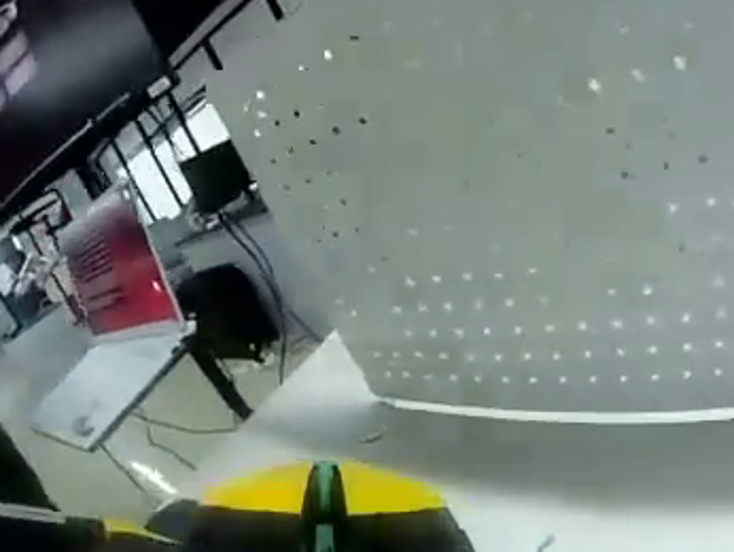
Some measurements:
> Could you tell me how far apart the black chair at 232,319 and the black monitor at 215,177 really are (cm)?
95.4 centimetres
